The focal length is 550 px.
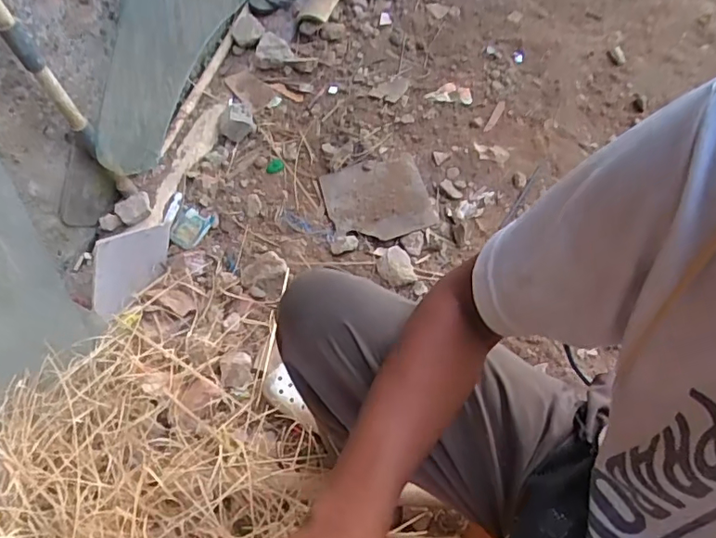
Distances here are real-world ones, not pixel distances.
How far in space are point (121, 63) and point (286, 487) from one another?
89.1 cm

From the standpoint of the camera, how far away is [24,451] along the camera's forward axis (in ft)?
2.677

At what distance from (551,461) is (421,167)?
2.618 feet

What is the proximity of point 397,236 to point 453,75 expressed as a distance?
0.520 metres

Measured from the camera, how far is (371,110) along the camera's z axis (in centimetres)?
131.0

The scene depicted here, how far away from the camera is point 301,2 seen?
4.948 feet

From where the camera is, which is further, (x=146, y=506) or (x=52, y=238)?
(x=52, y=238)

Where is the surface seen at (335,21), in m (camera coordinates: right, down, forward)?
(-0.061, -0.663, 1.470)

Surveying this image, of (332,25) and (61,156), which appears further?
(332,25)

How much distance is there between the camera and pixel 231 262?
1.116m

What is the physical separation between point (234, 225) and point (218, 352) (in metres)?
0.298

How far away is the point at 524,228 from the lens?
40.0 cm

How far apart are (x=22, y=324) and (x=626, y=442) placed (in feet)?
2.834

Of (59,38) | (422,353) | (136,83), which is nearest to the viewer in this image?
(422,353)

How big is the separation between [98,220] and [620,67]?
1.264m

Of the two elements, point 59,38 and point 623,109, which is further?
point 623,109

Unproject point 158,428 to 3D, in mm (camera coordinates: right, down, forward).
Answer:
(-326, 260, 894)

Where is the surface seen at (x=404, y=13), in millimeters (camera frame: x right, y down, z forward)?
(129, -702, 1506)

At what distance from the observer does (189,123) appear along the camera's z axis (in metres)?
1.294

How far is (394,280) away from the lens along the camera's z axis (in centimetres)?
102.0

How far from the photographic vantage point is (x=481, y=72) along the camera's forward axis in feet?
4.496

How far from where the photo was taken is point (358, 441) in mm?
394

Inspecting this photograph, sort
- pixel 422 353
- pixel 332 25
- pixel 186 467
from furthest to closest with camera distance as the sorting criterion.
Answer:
1. pixel 332 25
2. pixel 186 467
3. pixel 422 353
